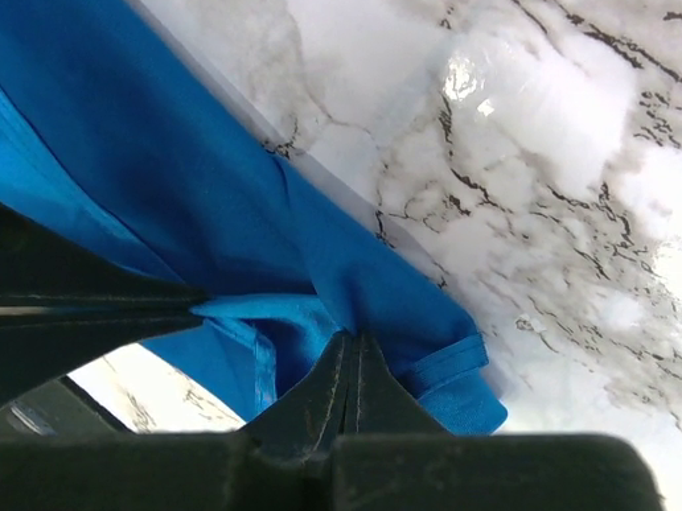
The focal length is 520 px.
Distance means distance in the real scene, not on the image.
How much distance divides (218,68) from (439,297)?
0.278ft

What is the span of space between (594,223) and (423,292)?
0.045 meters

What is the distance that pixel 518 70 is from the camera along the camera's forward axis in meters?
0.107

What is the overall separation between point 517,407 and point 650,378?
0.039 m

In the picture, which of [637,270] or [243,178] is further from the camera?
[243,178]

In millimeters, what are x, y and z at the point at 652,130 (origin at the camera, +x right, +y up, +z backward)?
(62, 25, -100)

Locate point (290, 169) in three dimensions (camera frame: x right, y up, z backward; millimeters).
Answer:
(-14, 23, -144)

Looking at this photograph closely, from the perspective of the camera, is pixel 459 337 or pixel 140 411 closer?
pixel 459 337

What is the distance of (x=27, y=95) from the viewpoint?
6.63 inches

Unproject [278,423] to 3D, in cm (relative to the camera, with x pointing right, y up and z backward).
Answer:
(-1.0, -2.7, -8.3)

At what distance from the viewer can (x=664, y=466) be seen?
0.135m

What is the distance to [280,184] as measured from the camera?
14.4cm

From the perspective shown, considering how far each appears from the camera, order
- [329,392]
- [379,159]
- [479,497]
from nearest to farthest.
[479,497] → [329,392] → [379,159]

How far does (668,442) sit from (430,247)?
0.273ft

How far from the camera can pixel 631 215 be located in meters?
0.109

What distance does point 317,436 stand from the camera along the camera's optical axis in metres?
0.076

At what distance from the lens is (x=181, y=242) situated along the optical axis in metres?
0.170

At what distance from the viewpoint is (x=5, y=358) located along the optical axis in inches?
3.90

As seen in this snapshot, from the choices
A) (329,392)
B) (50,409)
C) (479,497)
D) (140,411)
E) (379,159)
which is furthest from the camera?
(50,409)

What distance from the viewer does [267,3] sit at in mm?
126

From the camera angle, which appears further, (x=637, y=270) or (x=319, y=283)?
(x=319, y=283)

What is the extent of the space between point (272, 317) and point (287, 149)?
5.1 cm

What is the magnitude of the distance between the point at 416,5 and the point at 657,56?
0.049 metres
